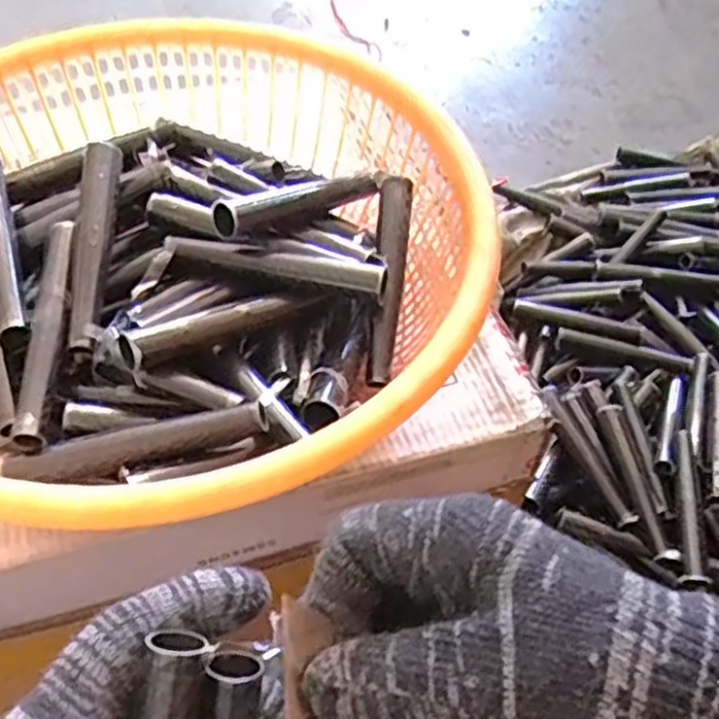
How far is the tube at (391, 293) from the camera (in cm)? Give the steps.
Edges: (397, 176), (381, 386)
True size ≈ 14.2 cm
Apparent size = √((397 − 381)² + (386 − 176)²) = 211 px
Focal length ≈ 770 px
Distance from the camera = focal length × true size ÷ apparent size = 770 × 14.2 ÷ 211 = 51.8 cm
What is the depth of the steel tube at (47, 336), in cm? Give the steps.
Edges: (67, 221), (25, 452)
True size ≈ 14.1 cm
Apparent size = √((67 − 25)² + (452 − 221)²) = 235 px
Distance from the camera = focal length × true size ÷ apparent size = 770 × 14.1 ÷ 235 = 46.2 cm
